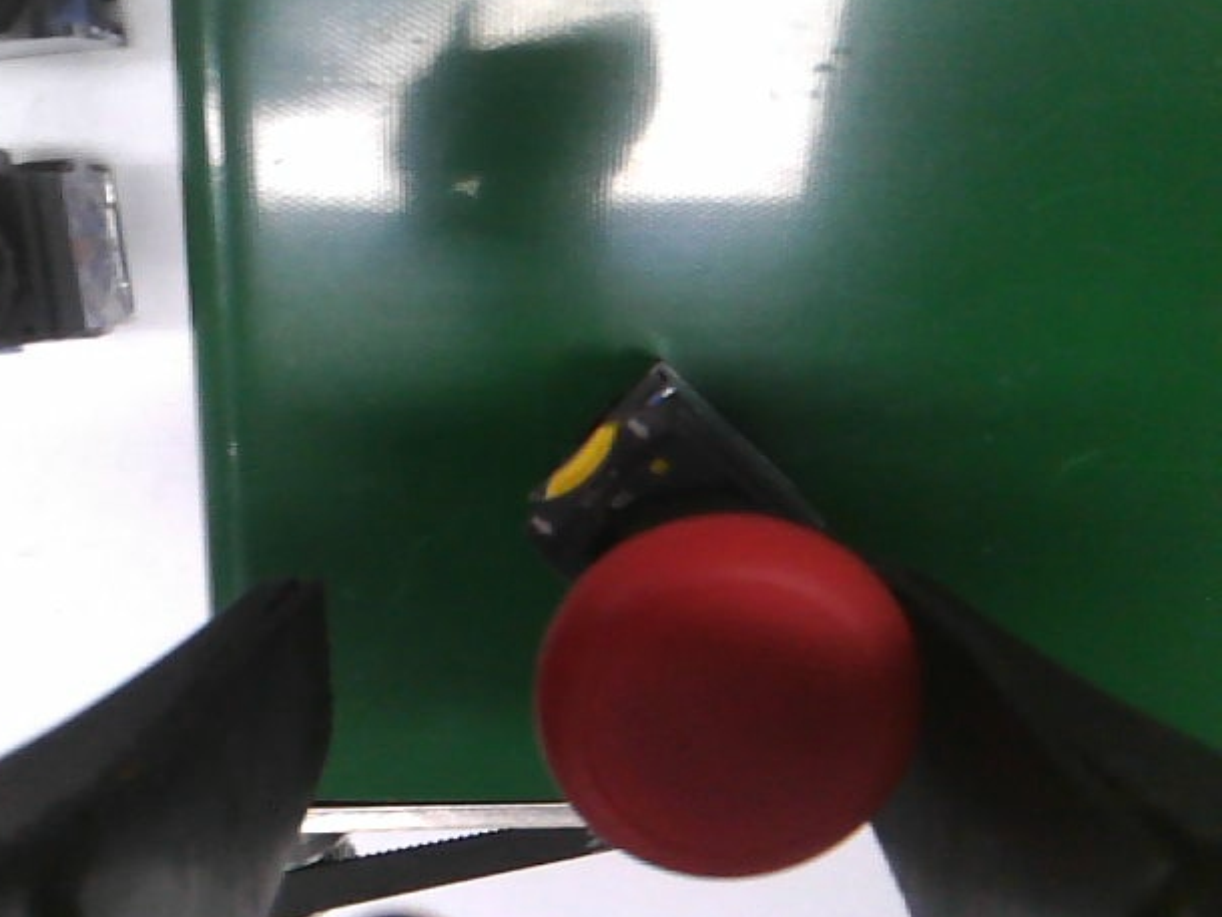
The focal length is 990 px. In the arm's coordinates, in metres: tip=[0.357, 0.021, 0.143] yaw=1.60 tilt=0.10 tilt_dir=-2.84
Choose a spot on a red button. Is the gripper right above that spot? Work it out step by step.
Red button: at (729, 687)
Going straight down, the gripper lands at: (578, 696)
Gap right in the image ≈ 0.015 m
Gap up in the image ≈ 0.012 m
Image right, in the arm's axes = (cos(yaw), sin(yaw)) = (cos(1.60), sin(1.60)) = (-0.029, 1.000)
Image up, in the arm's axes = (-sin(yaw), cos(yaw)) = (-1.000, -0.029)
Move = gap right · image right + gap up · image up = 0.015 · (-0.029, 1.000) + 0.012 · (-1.000, -0.029) = (-0.012, 0.015) m
New position = tip + move = (0.357, 0.021) + (-0.012, 0.015) = (0.345, 0.036) m
Distance to move = √((-0.012)² + 0.015²) = 0.019 m
Lined up (within 0.02 m)? 0.019 < 0.02, so yes
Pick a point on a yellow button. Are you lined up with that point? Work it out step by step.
Yellow button: at (586, 460)
Going straight down, the gripper lands at: (578, 696)
Gap right in the image ≈ 0.001 m
Gap up in the image ≈ 0.020 m
Image right, in the arm's axes = (cos(yaw), sin(yaw)) = (cos(1.60), sin(1.60)) = (-0.029, 1.000)
Image up, in the arm's axes = (-sin(yaw), cos(yaw)) = (-1.000, -0.029)
Move = gap right · image right + gap up · image up = 0.001 · (-0.029, 1.000) + 0.020 · (-1.000, -0.029) = (-0.020, 0.000) m
New position = tip + move = (0.357, 0.021) + (-0.020, 0.000) = (0.337, 0.021) m
Distance to move = √((-0.020)² + 0.000²) = 0.02000 m
Lined up (within 0.02 m)? 0.02000 ≥ 0.02, so no
